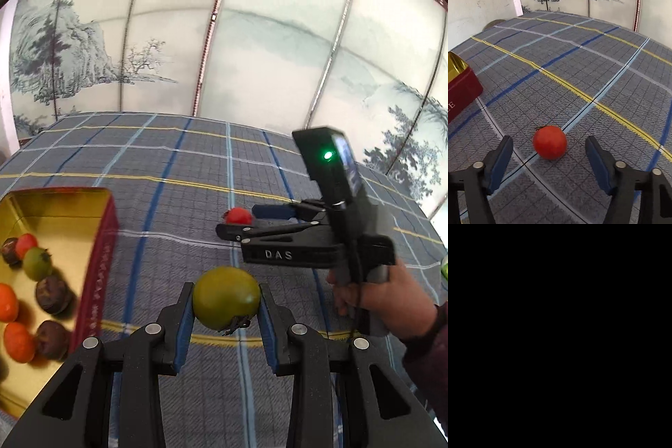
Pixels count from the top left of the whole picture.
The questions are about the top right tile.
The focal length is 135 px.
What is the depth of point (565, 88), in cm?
18.4
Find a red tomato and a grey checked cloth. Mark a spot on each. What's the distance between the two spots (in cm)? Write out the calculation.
Red tomato: at (549, 142), depth ≈ 11.1 cm
Grey checked cloth: at (615, 77), depth ≈ 18.9 cm
Gap in the image plane ≈ 12.7 cm
Depth gap = 18.9 − 11.1 = 7.8 cm
Total distance = √(gap in the image plane² + depth gap²) = √(12.7² + 7.8²) = 14.9 cm
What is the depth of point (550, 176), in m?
0.114
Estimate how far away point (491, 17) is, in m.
1.316
